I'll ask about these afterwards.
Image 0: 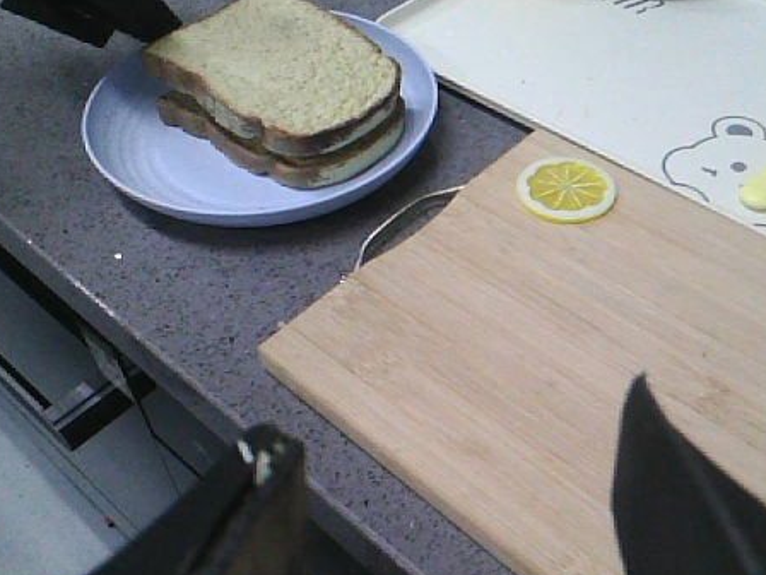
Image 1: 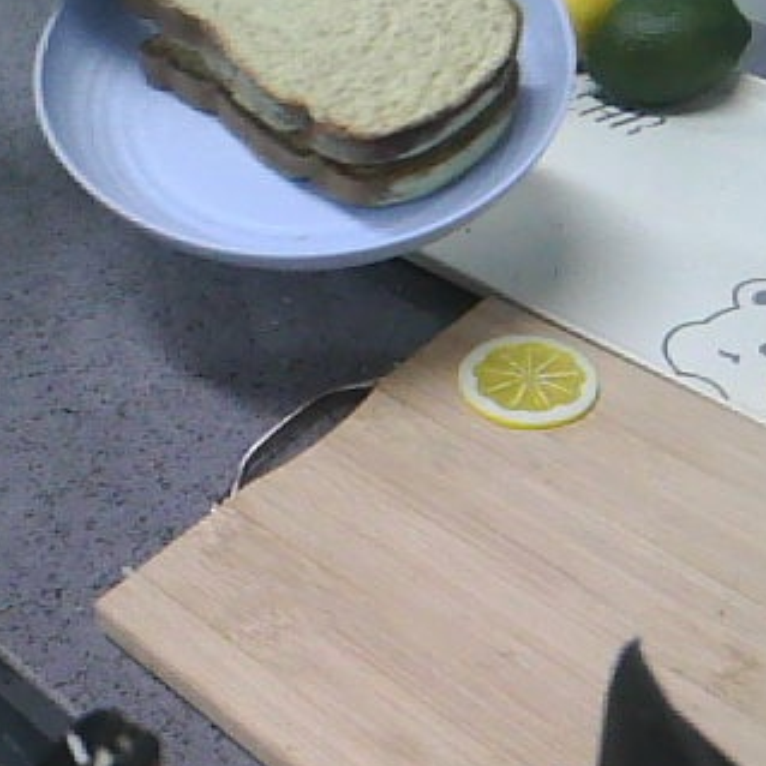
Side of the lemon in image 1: right.
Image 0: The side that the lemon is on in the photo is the right.
